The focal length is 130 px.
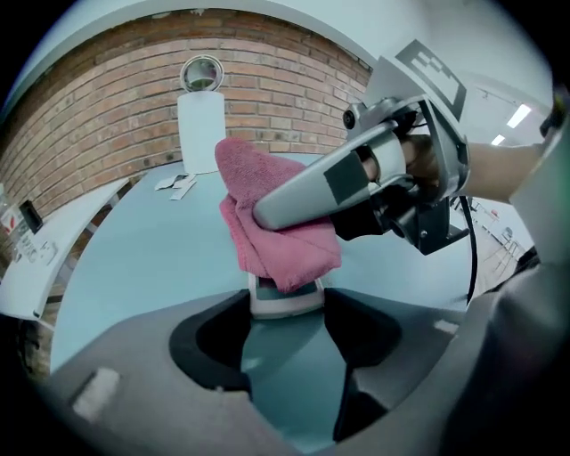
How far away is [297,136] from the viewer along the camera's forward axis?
0.64 metres

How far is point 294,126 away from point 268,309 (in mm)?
759

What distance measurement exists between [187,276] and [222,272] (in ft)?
0.12

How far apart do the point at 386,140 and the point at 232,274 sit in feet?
0.54

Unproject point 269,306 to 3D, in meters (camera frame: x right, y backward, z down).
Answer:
(-0.011, -0.066, 0.045)

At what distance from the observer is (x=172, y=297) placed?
0.281 feet

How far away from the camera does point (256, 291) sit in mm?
73

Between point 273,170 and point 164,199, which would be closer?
point 273,170

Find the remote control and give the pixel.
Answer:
(288,297)

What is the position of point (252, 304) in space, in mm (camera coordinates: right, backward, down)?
(-20, -66, 45)

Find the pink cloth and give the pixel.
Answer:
[276, 253]

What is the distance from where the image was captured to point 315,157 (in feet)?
2.09

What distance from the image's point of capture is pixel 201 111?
0.774ft

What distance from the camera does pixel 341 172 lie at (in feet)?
0.27

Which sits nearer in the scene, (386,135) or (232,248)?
(386,135)

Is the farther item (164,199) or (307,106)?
(307,106)

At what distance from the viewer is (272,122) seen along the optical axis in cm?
54.1

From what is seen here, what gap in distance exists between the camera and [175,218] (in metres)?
0.17

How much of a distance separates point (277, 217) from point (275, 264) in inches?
1.53
